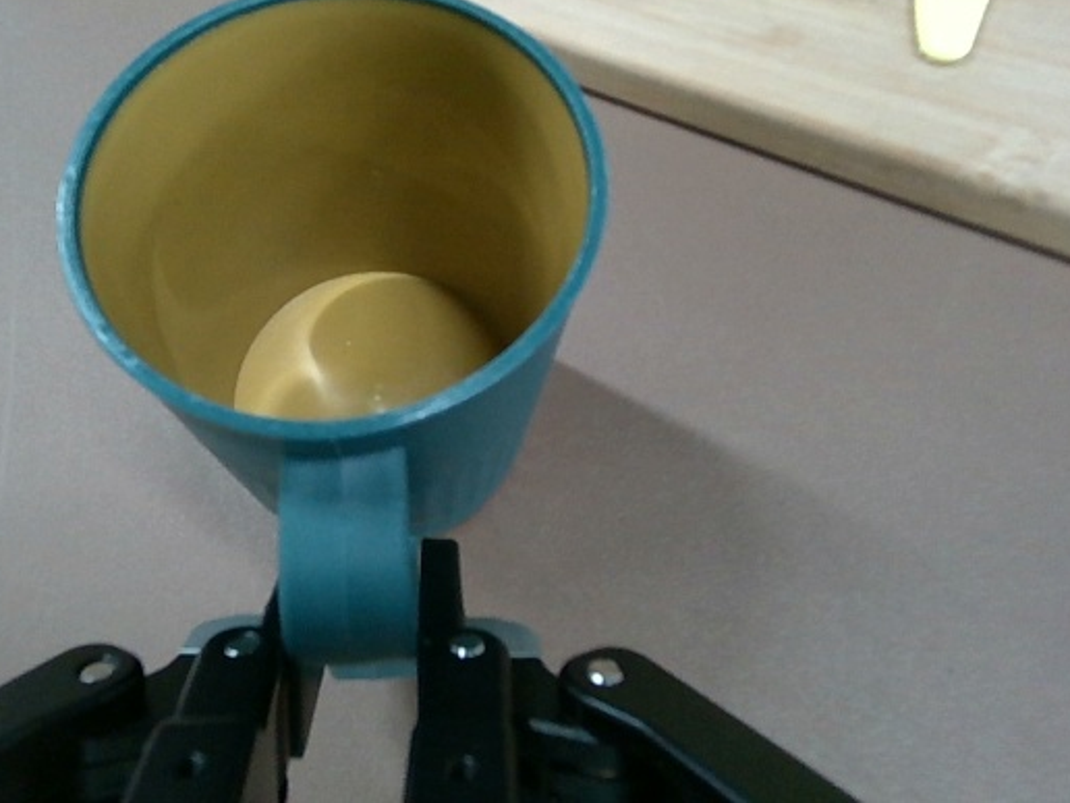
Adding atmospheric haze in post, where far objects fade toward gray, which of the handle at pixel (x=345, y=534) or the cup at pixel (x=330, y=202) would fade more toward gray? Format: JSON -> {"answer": "the cup"}
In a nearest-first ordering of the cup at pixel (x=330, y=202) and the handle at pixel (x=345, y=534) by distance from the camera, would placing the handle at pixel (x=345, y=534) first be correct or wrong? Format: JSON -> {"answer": "correct"}
